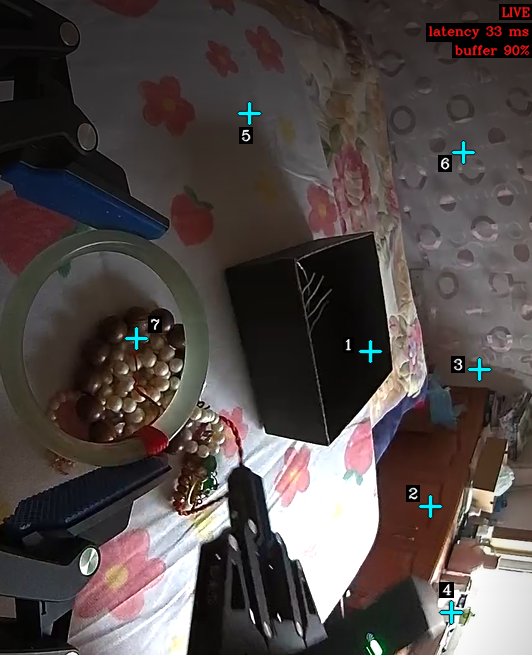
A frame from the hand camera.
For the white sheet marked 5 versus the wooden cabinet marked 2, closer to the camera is the white sheet.
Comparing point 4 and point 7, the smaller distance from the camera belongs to point 7.
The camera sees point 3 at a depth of 2018 millimeters.
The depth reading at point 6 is 1613 millimeters.
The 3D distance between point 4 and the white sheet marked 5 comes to 1861 millimeters.
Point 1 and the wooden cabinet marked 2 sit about 1473 millimeters from each other.
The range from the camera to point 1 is 338 millimeters.
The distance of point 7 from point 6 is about 1993 millimeters.
